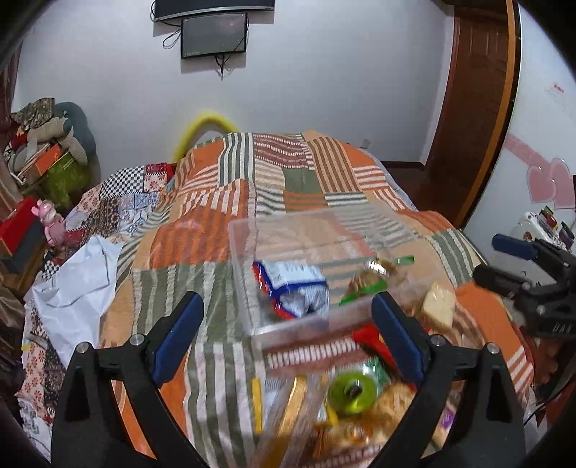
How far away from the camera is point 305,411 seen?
5.61 inches

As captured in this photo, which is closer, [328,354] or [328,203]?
[328,354]

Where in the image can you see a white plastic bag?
[79, 277]

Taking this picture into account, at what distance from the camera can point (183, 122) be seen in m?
1.227

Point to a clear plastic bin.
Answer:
(241, 252)

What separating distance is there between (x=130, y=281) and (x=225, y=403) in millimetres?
241

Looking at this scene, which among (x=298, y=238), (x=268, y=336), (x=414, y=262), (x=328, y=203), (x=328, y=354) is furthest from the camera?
(x=328, y=203)

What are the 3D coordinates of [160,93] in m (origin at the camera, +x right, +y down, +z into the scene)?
(-0.816, -0.889, 1.031)

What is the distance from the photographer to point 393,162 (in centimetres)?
203.0

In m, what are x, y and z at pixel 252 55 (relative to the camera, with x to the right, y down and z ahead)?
(-0.228, -1.122, 1.062)

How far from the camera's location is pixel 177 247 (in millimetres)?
326

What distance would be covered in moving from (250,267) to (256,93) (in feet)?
4.465

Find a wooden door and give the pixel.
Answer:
(475, 108)

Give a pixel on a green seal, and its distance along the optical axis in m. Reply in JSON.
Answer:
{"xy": [374, 277], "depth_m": 0.266}

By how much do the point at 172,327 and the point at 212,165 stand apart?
584 millimetres

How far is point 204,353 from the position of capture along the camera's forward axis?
22.4 centimetres

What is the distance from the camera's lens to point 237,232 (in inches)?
11.54

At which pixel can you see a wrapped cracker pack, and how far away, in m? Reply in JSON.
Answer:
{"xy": [439, 306], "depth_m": 0.243}

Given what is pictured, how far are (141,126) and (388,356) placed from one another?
1666mm

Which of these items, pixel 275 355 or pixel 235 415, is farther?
pixel 275 355

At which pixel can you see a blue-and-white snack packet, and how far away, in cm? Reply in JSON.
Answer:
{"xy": [292, 284], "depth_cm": 23.9}

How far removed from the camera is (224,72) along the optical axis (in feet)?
3.582

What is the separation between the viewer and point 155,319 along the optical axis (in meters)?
0.257
